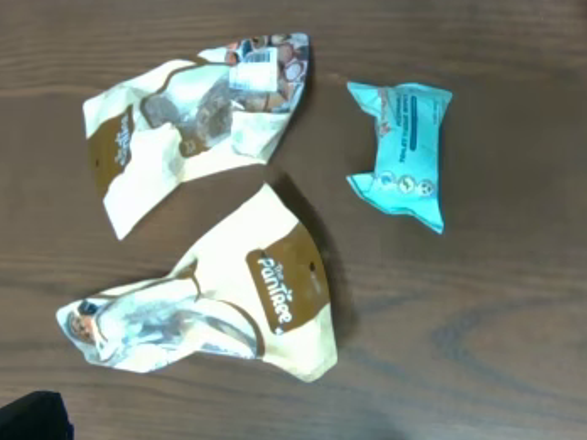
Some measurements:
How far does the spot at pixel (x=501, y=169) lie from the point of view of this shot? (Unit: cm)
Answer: 42.9 cm
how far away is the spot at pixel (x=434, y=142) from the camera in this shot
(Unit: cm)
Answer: 41.4 cm
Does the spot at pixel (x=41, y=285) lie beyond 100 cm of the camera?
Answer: no
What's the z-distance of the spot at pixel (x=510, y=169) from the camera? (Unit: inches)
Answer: 16.8 in
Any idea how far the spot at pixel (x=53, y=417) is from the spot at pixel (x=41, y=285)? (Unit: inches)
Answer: 17.6 in
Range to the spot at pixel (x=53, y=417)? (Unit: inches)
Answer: 3.9 in
